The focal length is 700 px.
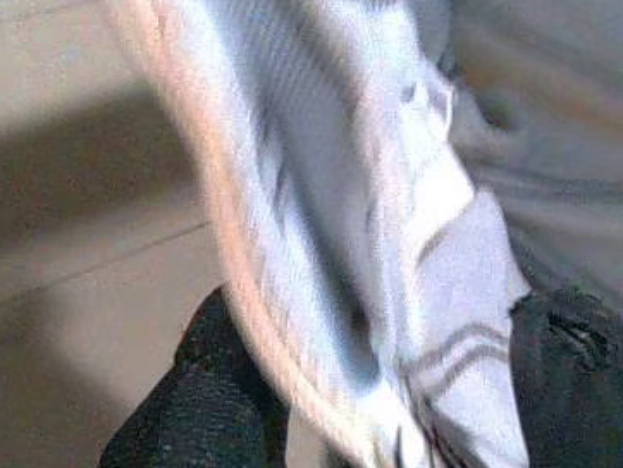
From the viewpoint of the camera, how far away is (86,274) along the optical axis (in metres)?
0.879

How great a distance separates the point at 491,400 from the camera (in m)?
0.109

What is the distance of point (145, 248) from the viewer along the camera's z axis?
0.896 metres

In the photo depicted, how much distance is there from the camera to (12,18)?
1071mm

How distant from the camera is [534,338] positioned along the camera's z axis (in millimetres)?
87

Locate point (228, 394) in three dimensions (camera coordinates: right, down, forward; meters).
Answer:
(-0.008, 0.016, 0.069)

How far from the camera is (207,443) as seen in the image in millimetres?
65

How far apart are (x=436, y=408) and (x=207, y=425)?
0.053 meters

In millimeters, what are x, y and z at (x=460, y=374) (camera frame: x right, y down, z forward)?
(24, 23, 112)

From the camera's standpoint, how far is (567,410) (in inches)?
3.04

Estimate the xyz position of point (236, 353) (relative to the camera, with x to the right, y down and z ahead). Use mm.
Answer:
(-8, 12, 71)

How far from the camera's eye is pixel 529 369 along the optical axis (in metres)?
0.087

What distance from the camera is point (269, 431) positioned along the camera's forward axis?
6.9 centimetres
